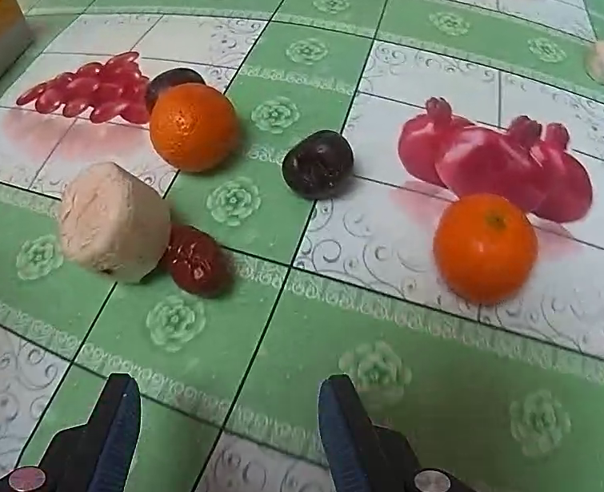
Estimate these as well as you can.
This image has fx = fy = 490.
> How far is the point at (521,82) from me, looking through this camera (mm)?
221 millimetres
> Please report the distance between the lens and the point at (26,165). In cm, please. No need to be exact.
20 centimetres
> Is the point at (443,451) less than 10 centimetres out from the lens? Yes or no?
no
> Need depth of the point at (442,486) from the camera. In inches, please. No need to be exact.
3 inches
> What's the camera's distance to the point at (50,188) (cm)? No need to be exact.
19 centimetres
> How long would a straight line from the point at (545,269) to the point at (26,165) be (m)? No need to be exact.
0.23 metres
